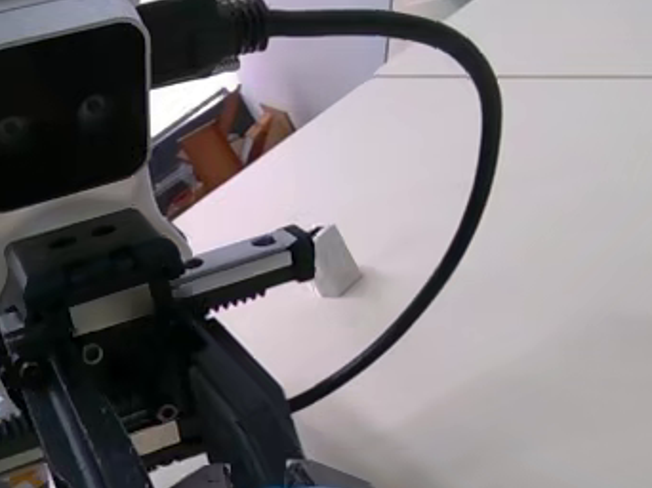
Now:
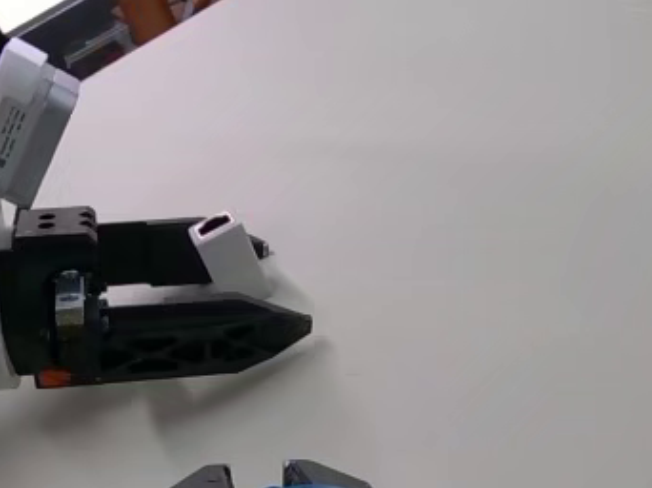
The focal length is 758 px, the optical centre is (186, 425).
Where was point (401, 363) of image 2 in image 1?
[545, 483]
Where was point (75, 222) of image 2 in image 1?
moved
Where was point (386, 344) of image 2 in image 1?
[524, 463]
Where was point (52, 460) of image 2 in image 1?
out of view
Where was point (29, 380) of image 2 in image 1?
out of view
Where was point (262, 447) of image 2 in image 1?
out of view
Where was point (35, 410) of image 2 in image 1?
out of view
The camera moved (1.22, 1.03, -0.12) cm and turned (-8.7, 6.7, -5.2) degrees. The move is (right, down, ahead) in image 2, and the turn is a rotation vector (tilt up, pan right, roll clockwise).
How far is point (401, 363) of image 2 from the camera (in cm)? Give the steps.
Same point in image 1: (545, 483)
Lens distortion: small
Corrected for the turn = (545, 483) rotated by (8.7, -6.7, 5.2) degrees = (440, 395)
Disparity in x = 440 - 401 = 39 px
Pixels from centre = 440 - 186 = 254 px
Depth = (focal length × move right - pixels from centre × move ahead) / disparity = (758 × 1.22 - 254 × (-0.12)) / 39 = (924.76 - (-30.48)) / 39 = 955.24 / 39 = 24.5 cm
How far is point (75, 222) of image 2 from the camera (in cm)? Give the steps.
Same point in image 1: it moved, so can't triangulate
Depth ≈ 27.2 cm
